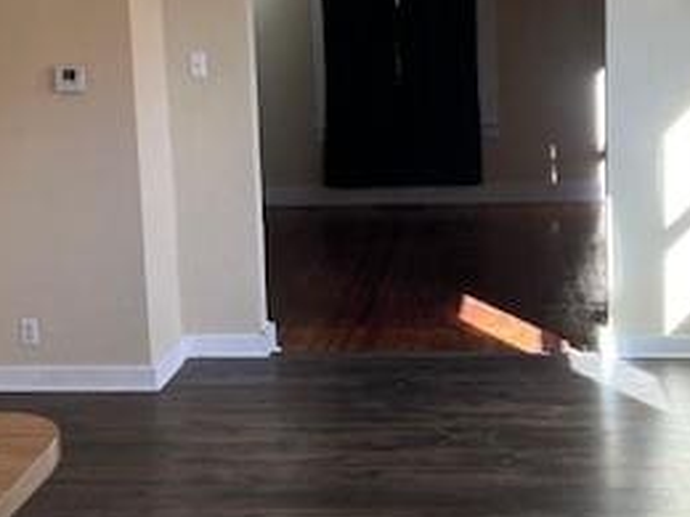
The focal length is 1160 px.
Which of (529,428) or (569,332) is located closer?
(529,428)

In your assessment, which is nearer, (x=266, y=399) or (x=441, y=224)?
(x=266, y=399)

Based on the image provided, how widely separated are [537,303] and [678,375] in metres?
1.34

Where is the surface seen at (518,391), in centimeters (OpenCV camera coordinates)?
(70, 53, 472)

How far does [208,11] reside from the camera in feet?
16.5

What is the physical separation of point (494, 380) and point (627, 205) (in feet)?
3.06

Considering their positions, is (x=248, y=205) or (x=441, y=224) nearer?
(x=248, y=205)

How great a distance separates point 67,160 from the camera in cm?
477

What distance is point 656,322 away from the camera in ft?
16.5

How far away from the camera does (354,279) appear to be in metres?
6.85

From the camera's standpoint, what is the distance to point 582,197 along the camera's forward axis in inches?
356

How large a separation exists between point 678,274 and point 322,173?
477 centimetres

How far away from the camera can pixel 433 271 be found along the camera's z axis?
6970mm

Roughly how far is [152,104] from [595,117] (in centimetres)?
481

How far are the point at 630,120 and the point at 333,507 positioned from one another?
2.16 m

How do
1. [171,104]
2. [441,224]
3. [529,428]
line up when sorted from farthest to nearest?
[441,224]
[171,104]
[529,428]

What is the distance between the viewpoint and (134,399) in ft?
15.8

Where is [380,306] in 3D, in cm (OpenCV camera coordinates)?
(19, 25, 620)

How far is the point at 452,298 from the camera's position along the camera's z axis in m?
6.31

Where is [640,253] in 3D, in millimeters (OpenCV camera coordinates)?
(1266, -27, 4967)

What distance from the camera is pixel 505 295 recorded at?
6293 millimetres

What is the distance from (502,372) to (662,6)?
1.68m

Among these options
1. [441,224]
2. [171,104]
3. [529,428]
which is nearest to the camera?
[529,428]
